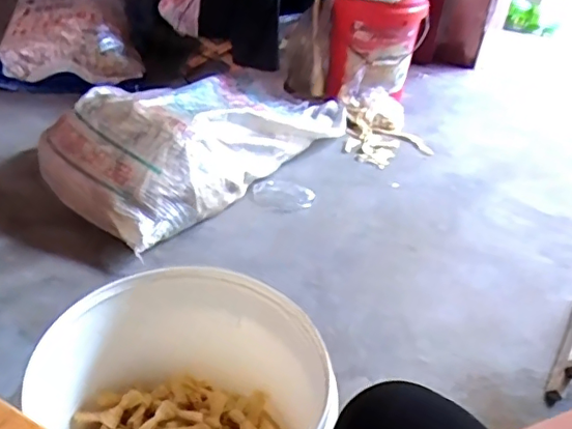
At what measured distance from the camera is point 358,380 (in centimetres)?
104.7

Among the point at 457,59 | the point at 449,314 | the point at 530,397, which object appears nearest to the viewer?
the point at 530,397

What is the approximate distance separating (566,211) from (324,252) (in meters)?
0.74

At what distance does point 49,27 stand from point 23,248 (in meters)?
0.97

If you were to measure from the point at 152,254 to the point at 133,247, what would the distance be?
0.04 m

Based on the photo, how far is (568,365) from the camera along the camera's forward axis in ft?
3.50

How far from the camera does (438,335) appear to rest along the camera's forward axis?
116.0 cm

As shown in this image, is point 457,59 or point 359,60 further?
point 457,59

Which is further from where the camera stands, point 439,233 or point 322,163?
point 322,163

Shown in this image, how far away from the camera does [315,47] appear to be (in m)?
1.98

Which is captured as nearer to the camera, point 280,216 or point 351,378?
point 351,378

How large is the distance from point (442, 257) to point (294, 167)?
47.6 centimetres

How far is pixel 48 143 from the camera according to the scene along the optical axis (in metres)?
1.40

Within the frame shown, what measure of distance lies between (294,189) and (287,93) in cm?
58.8

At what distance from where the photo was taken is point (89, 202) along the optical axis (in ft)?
4.14

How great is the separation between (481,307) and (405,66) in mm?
975

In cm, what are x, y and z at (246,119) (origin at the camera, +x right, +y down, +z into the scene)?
(-10.3, -24.4, 148.5)

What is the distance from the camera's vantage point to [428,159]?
1.82 m

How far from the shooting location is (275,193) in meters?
1.49

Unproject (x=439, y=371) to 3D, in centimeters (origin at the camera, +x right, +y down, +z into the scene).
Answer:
(28.8, 29.3, 108.0)

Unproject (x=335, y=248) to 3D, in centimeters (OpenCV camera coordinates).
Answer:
(11.3, 7.7, 132.9)

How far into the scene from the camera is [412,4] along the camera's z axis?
6.320 feet

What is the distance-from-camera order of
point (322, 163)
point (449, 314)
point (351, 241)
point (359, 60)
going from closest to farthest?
point (449, 314) < point (351, 241) < point (322, 163) < point (359, 60)
